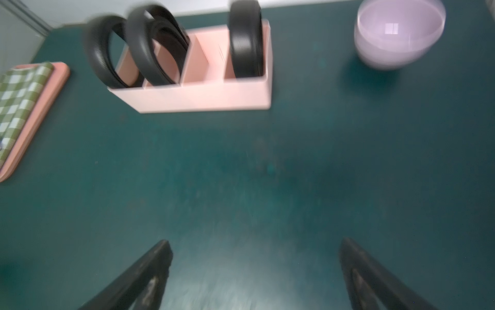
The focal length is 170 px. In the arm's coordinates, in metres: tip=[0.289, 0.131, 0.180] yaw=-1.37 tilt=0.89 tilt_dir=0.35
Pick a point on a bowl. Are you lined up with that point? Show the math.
Bowl: pixel (399, 27)
Spot straight below the gripper: (270, 242)
Gap right in the picture ≈ 0.243 m
Gap up in the picture ≈ 0.323 m
Picture right, in the arm's axes = (cos(yaw), sin(yaw)) = (cos(-1.37), sin(-1.37)) = (0.199, -0.980)
Picture up, in the arm's axes = (-sin(yaw), cos(yaw)) = (0.980, 0.199)
Move = gap right * picture right + gap up * picture up = 0.243 * (0.199, -0.980) + 0.323 * (0.980, 0.199) = (0.365, -0.174) m
Goal = tip + move = (0.289, 0.131) + (0.365, -0.174) = (0.654, -0.043) m
Length of the move = sqrt(0.365^2 + (-0.174)^2) = 0.404 m
Lined up (within 0.02 m)? 0.404 >= 0.02, so no
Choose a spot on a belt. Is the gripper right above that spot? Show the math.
Belt: pixel (98, 29)
Spot straight below the gripper: (270, 242)
Gap right in the picture ≈ -0.250 m
Gap up in the picture ≈ 0.282 m
Picture right, in the arm's axes = (cos(yaw), sin(yaw)) = (cos(-1.37), sin(-1.37)) = (0.199, -0.980)
Picture up, in the arm's axes = (-sin(yaw), cos(yaw)) = (0.980, 0.199)
Move = gap right * picture right + gap up * picture up = -0.250 * (0.199, -0.980) + 0.282 * (0.980, 0.199) = (0.227, 0.301) m
Goal = tip + move = (0.289, 0.131) + (0.227, 0.301) = (0.516, 0.432) m
Length of the move = sqrt(0.227^2 + 0.301^2) = 0.377 m
Lined up (within 0.02 m)? 0.377 >= 0.02, so no
